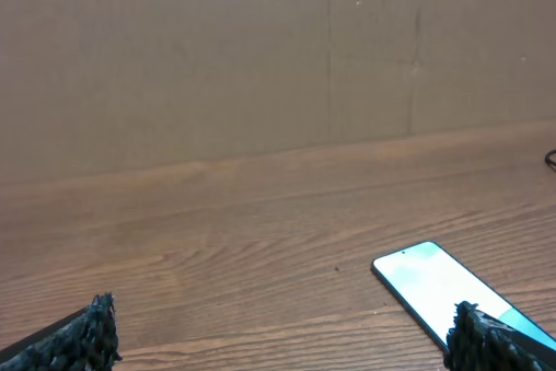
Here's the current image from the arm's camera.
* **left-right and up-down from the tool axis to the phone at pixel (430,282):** right by 128 mm; down by 137 mm
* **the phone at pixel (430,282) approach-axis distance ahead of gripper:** 183 mm
